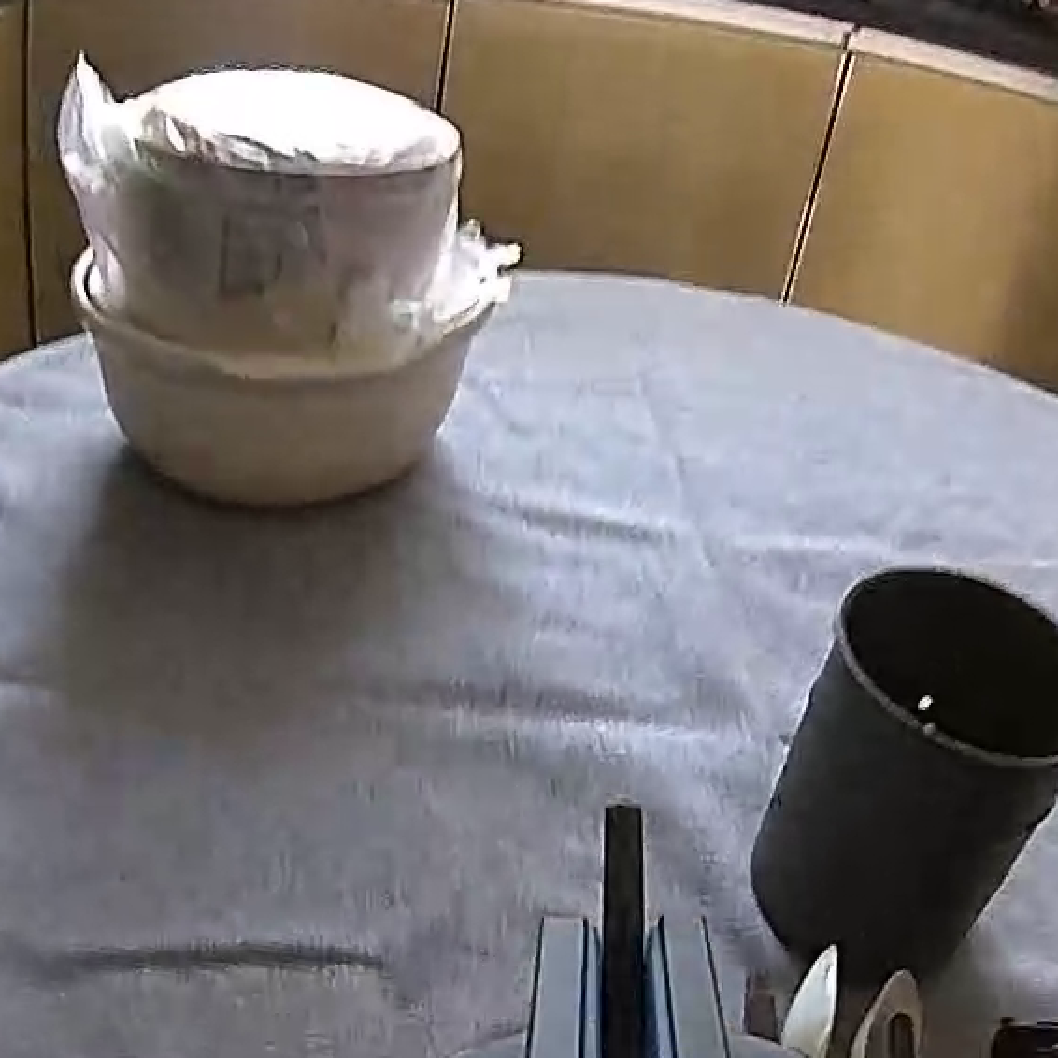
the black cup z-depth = 28 cm
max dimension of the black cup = 13 cm
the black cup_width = 7 cm
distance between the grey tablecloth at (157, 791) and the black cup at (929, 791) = 23 cm
